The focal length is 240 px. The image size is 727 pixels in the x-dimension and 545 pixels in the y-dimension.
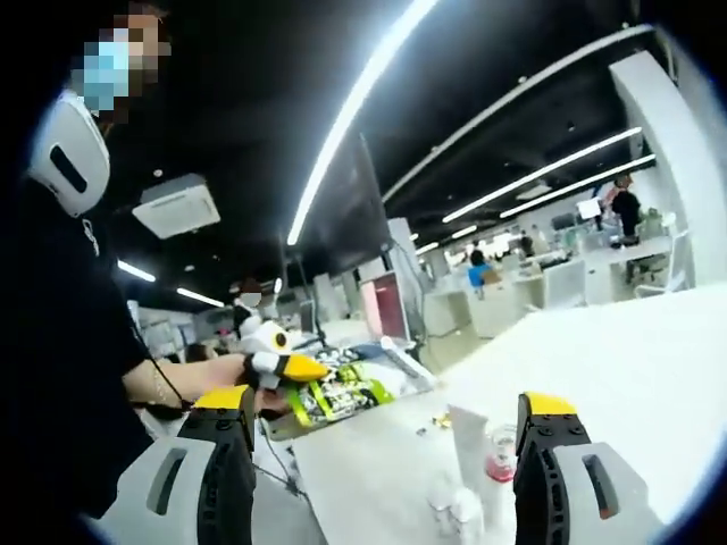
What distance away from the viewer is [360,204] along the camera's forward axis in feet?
2.26

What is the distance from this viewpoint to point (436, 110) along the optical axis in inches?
88.01

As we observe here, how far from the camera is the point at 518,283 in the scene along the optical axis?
7.526 feet

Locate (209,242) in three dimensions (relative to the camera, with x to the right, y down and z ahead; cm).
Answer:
(-292.8, -68.0, 340.4)

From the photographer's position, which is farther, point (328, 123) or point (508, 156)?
point (508, 156)

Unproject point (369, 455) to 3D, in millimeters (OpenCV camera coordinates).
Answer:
(-15, 361, 399)

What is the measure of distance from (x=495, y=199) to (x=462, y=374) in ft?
16.94

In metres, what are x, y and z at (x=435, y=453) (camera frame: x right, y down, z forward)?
(0.110, 0.323, 0.354)

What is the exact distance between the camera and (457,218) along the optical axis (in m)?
5.14

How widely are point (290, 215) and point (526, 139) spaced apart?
407.0 centimetres

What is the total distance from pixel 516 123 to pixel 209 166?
12.748 ft

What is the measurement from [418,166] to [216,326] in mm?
5540

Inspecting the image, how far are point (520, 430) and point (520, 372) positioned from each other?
1.977 feet

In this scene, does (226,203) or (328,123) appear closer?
(328,123)

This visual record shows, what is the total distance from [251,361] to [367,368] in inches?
5.78

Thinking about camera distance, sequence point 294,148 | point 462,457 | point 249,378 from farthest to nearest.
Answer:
point 294,148 → point 249,378 → point 462,457

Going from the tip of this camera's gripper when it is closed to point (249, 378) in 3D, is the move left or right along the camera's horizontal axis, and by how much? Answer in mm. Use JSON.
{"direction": "left", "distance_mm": 178}

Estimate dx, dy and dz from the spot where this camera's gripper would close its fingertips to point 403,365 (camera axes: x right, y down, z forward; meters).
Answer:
(0.018, 0.038, 0.125)

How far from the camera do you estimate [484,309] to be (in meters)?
2.78

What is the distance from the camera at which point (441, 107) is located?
2182 millimetres

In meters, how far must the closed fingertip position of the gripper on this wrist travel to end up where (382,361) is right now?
0.14

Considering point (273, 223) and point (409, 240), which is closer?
point (273, 223)

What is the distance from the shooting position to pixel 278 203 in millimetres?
3208

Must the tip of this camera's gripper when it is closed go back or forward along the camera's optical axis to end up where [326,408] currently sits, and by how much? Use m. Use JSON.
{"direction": "forward", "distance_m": 0.070}

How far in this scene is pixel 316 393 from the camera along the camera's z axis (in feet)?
0.69

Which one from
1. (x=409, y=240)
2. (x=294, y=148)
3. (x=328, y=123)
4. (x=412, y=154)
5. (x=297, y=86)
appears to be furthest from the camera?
(x=409, y=240)

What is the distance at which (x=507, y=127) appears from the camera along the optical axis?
248.3 cm
